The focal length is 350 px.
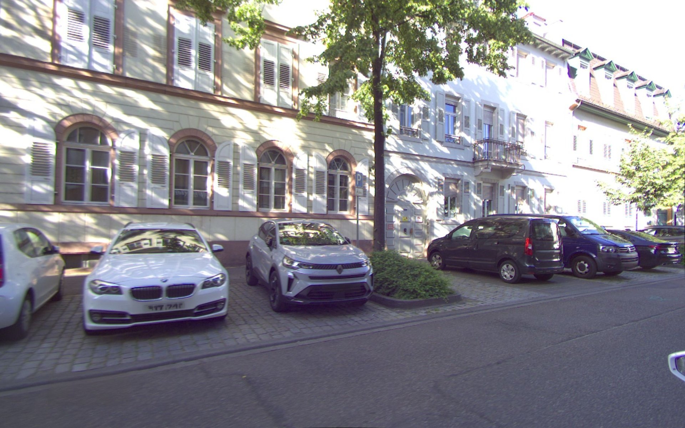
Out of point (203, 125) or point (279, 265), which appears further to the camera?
point (203, 125)

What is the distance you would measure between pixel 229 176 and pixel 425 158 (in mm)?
8593

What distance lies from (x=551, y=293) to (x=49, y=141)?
12856 millimetres

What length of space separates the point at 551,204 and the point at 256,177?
17.7 metres

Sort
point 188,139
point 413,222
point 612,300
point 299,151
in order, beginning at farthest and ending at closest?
point 413,222 → point 299,151 → point 188,139 → point 612,300

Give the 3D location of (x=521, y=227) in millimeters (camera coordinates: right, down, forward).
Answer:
(4710, 288, 9385)

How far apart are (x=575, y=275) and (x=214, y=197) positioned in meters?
11.4

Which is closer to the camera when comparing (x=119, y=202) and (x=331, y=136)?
(x=119, y=202)

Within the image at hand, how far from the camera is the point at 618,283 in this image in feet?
30.8

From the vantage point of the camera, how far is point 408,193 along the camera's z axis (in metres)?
15.6

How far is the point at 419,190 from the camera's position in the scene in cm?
1594

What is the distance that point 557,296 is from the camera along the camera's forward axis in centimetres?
764

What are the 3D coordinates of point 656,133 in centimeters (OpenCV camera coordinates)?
(2524, -650, 2848)

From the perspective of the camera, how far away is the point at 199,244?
20.8 ft

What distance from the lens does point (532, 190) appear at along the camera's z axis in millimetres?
19815

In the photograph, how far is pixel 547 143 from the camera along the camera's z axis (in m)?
21.1

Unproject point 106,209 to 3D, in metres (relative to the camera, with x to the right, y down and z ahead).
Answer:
(-6.62, -0.19, 9.74)

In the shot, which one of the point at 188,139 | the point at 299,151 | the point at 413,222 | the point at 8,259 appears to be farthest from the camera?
the point at 413,222

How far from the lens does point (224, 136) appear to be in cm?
1132

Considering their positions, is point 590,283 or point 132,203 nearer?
point 590,283

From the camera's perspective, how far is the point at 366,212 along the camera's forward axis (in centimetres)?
1414

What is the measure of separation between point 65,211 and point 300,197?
22.0 feet

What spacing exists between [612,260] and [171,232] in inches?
472
